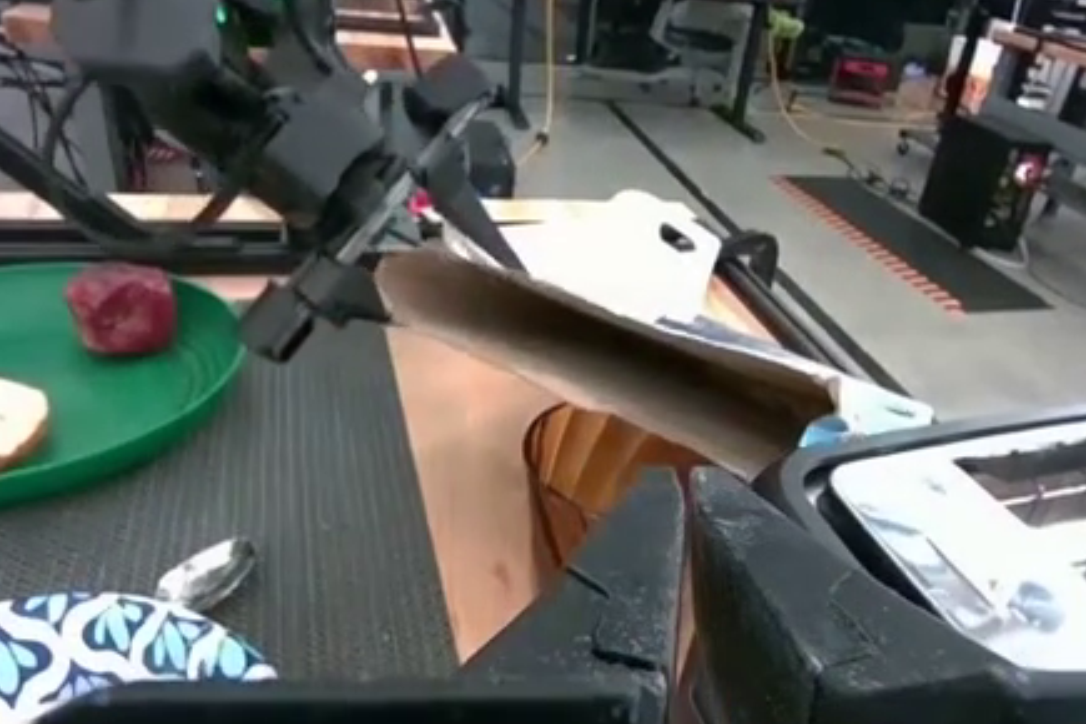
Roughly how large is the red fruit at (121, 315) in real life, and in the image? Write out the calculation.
Physical size ~ 6.0 cm
Endpoints: (121, 265), (121, 355)
Size in pixels = 355 - 265 = 90 px
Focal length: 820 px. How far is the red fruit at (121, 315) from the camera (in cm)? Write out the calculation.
Distance from the camera = focal length * physical size / size in pixels = 820 * 6.0 / 90 = 54.7 cm
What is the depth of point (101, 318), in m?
0.526
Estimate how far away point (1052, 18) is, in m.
3.283
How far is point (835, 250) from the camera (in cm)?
316.7
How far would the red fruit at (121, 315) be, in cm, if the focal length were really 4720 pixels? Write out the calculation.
Distance from the camera = focal length * physical size / size in pixels = 4720 * 6.0 / 90 = 314.7 cm
